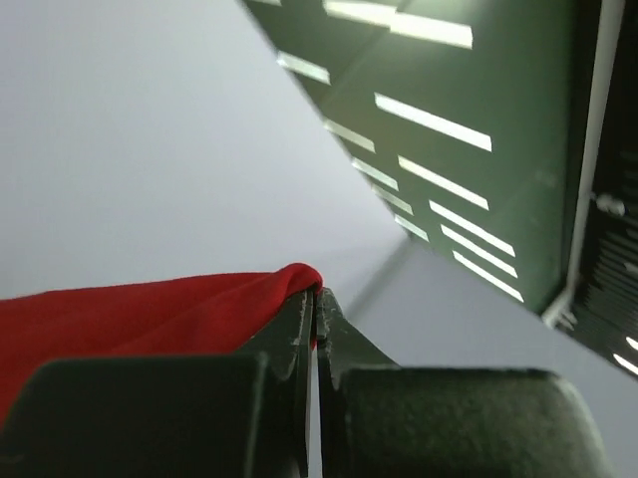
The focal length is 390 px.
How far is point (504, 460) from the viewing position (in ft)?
0.097

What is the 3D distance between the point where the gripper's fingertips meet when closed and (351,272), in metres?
0.800

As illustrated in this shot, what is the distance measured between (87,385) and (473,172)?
0.854 metres

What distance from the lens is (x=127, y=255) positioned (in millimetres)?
582

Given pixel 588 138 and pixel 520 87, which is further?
pixel 588 138

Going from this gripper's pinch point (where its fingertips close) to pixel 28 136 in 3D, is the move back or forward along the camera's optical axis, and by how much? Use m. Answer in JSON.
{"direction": "forward", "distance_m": 0.288}

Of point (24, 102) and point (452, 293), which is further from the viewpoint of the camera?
point (452, 293)

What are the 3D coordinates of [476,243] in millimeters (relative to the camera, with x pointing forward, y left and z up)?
(987, -396, -2)

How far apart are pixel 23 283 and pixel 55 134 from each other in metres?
0.207

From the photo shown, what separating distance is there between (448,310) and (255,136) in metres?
0.661

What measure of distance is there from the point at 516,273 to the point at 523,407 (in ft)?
3.700

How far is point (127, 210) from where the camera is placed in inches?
21.60

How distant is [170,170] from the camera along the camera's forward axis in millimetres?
561

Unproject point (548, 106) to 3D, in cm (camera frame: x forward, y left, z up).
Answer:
(61.5, -36.5, 21.9)

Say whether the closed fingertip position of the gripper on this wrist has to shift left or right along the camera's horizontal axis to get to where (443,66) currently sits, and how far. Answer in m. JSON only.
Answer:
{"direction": "right", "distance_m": 0.202}

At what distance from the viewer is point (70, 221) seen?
50.9cm

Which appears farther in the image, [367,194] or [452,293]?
[452,293]

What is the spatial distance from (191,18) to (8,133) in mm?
260

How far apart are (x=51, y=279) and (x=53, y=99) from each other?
0.795 ft

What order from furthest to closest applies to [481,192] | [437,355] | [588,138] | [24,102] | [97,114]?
1. [437,355]
2. [481,192]
3. [588,138]
4. [97,114]
5. [24,102]

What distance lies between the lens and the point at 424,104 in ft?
2.321

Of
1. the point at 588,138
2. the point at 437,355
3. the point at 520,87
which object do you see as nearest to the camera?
the point at 520,87

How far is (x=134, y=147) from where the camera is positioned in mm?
514

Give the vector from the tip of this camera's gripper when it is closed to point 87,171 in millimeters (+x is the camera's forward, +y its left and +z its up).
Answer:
(343, 296, 110)

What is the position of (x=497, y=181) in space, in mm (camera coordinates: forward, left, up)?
(794, -364, 125)

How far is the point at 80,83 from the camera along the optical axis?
0.451m

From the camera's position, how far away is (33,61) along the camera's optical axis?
420mm
